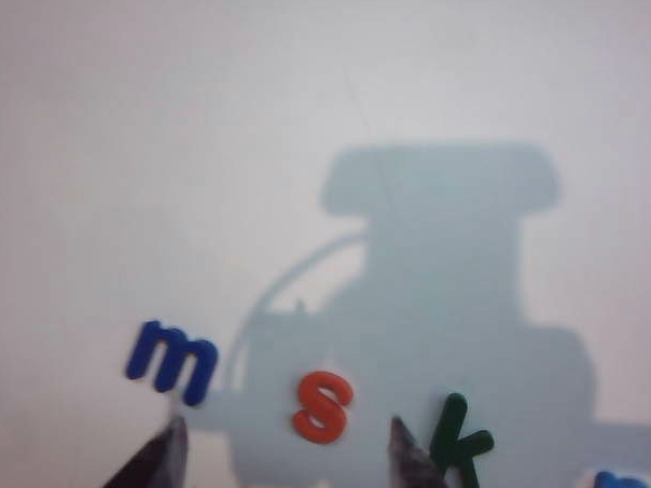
### Is it the case that the spot at pixel (525, 307) is closer to the camera than the spot at pixel (190, 82)? (Y/N)
Y.

### closer to camera: the spot at pixel (561, 122) or the spot at pixel (255, 37)? Tell me briefly.
The closer one is the spot at pixel (561, 122).

### is the spot at pixel (57, 121) closer than 400 millimetres to the camera
(Y/N)
Y.

### Could you work out the distance between the spot at pixel (190, 82) and the spot at pixel (35, 215)? Tell me briefly.
~90 millimetres

### Compute the depth of the spot at pixel (35, 215) in camera coordinates. Tell me briefly.
I'd estimate 217 millimetres.

### Calculate the distance from the spot at pixel (110, 382) to the spot at pixel (57, 121). Tell me briefly.
The distance is about 118 millimetres.

